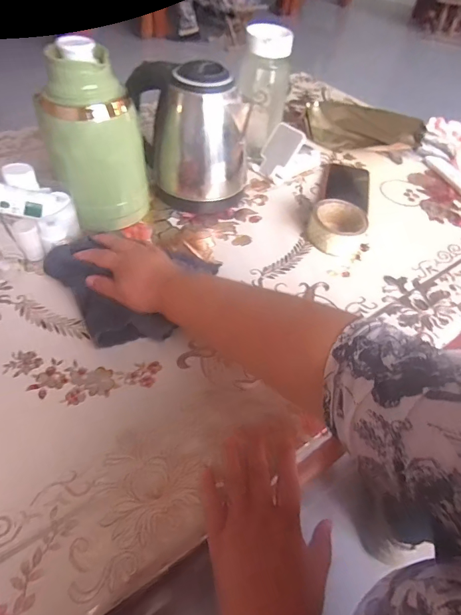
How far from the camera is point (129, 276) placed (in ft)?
1.531

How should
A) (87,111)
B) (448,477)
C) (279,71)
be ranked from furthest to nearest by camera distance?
(279,71), (87,111), (448,477)

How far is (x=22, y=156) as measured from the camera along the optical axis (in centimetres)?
69.9

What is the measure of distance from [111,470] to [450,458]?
28.8 cm

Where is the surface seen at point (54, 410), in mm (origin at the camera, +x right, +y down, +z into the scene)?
(-181, 106, 399)

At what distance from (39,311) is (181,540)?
30.9cm

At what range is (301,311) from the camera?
381 mm

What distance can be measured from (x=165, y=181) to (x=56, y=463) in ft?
1.416

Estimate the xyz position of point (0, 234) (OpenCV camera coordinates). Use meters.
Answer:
(-0.285, -0.090, 0.482)

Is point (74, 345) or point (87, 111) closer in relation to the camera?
point (74, 345)

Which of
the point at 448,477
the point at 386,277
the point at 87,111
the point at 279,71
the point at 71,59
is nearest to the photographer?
the point at 448,477

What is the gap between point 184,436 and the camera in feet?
1.286

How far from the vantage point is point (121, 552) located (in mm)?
322

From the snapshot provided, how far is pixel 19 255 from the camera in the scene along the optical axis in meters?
0.506

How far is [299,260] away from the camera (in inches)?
22.88

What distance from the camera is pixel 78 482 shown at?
1.171ft

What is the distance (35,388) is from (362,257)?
481 mm

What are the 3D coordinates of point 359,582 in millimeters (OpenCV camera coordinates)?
(262, 560, 792)

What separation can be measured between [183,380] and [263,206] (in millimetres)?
358

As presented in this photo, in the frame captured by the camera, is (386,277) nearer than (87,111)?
No

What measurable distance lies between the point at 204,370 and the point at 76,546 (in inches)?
7.93

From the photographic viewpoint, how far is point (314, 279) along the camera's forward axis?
0.559 metres

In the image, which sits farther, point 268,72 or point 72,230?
point 268,72
